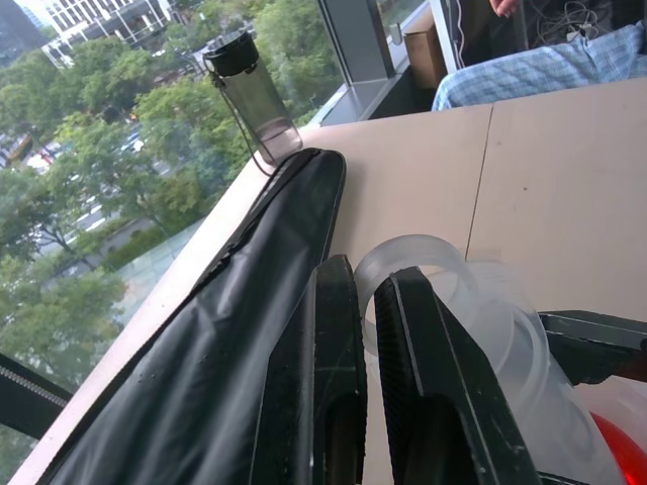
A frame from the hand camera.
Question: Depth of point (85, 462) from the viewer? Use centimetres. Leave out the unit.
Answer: 29.3

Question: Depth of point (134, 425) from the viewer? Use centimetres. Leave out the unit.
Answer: 30.3

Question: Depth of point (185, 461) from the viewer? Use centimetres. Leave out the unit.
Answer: 27.4

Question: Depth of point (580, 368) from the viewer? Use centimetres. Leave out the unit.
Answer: 12.8

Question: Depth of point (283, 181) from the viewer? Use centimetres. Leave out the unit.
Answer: 50.7

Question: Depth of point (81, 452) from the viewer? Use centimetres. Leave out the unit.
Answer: 30.2

